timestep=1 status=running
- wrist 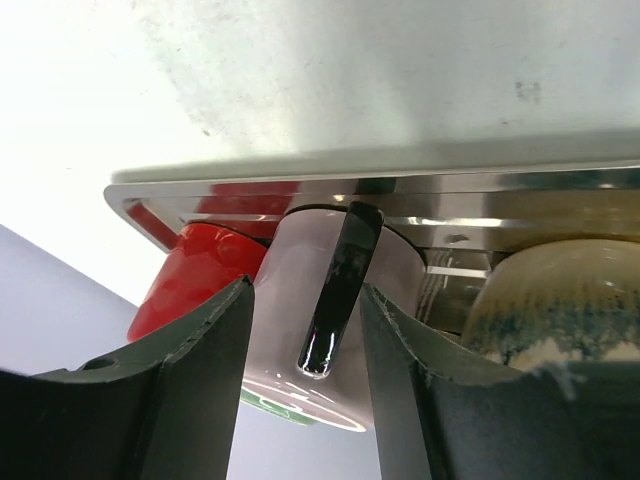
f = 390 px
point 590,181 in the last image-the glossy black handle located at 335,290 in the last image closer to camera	Point 590,181 in the last image
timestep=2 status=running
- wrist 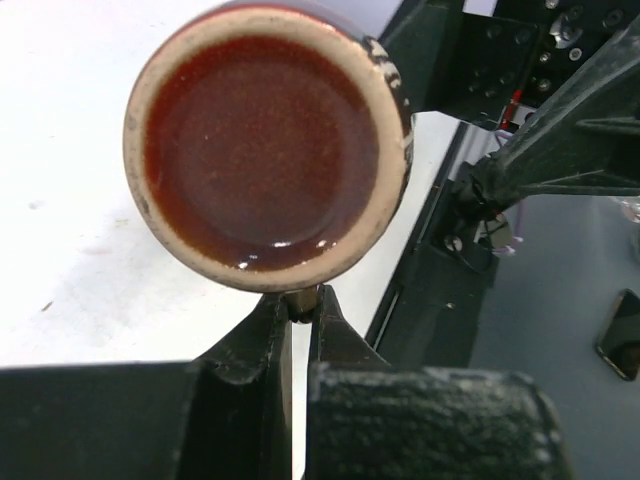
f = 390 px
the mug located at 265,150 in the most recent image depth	88mm
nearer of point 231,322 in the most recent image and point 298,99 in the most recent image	Point 298,99 in the most recent image
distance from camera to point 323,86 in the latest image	80mm
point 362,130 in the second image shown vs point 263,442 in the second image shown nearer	Point 263,442 in the second image shown
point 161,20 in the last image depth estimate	640mm
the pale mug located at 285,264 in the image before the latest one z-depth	183mm
